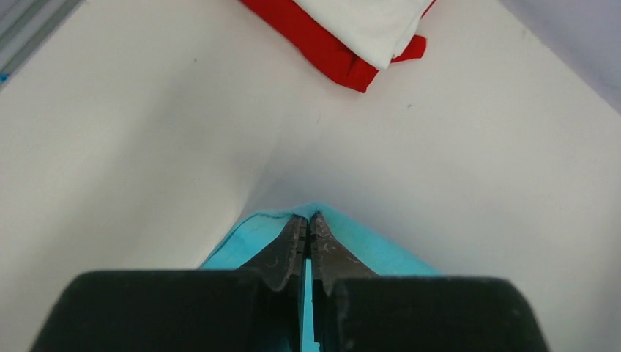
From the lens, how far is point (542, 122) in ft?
1.386

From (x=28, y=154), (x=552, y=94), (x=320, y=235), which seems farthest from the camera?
(x=552, y=94)

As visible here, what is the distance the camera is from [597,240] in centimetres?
43.4

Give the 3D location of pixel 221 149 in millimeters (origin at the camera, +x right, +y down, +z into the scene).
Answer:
(-90, -30, 311)

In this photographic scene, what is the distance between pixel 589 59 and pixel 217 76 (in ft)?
1.639

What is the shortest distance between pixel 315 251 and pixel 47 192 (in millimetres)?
290

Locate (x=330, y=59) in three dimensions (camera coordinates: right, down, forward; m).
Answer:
(0.019, -0.124, 0.324)

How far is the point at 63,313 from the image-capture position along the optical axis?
0.032 metres

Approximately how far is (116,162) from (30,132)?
0.072 metres

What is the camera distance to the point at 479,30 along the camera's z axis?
405mm

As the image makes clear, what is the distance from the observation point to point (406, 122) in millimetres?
367

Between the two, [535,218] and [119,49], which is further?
[535,218]

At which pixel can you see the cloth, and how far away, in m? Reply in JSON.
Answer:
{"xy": [250, 234], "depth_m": 0.310}

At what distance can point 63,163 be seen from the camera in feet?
0.902

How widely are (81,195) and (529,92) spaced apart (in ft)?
1.757

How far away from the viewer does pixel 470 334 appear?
0.100ft

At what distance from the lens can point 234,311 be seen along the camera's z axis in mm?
34
